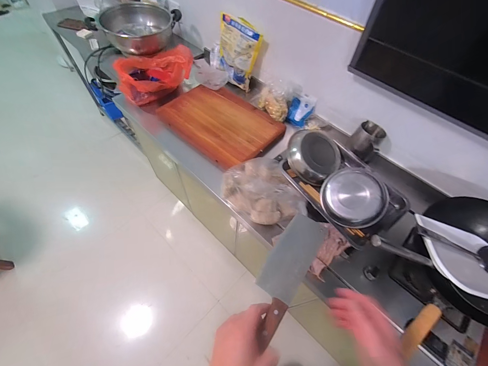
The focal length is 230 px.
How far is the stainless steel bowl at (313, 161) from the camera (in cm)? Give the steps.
Edges: (292, 134), (331, 173)
Real size ~ 20.6 cm
Size in pixels = sqrt((331 - 292)**2 + (173 - 134)**2) = 55 px
Depth = focal length * real size / size in pixels = 230 * 20.6 / 55 = 86.1 cm
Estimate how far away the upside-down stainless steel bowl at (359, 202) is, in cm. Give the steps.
Edges: (320, 198), (389, 198)
Real size ~ 23.1 cm
Size in pixels = 389 - 320 = 69 px
Depth = focal length * real size / size in pixels = 230 * 23.1 / 69 = 77.0 cm
